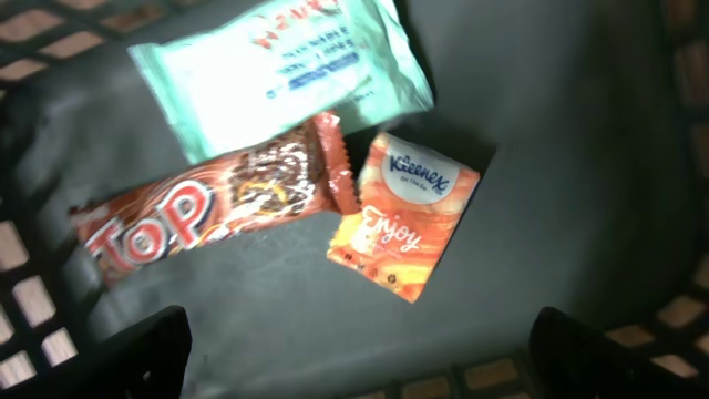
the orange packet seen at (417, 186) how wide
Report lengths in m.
0.049 m.
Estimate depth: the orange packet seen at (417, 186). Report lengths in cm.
17.2 cm.
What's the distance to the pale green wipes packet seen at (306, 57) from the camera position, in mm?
170 mm.
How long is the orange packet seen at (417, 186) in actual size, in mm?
70 mm.
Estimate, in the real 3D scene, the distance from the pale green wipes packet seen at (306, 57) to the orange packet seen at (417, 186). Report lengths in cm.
8.1 cm.
